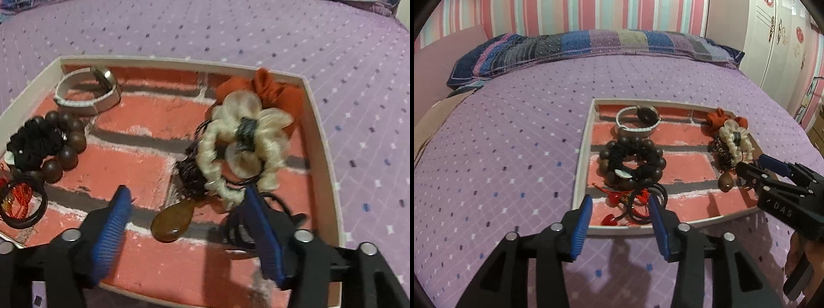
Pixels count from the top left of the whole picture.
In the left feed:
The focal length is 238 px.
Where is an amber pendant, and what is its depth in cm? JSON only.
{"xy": [172, 224], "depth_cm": 16.3}
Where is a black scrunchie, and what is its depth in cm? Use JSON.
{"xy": [51, 148], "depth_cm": 19.2}
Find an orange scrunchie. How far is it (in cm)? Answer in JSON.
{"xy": [262, 88], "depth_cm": 23.4}
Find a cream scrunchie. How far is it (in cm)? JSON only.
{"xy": [243, 148], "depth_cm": 18.3}
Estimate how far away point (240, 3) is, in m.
0.578
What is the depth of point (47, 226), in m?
0.164
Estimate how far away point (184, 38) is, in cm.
39.5
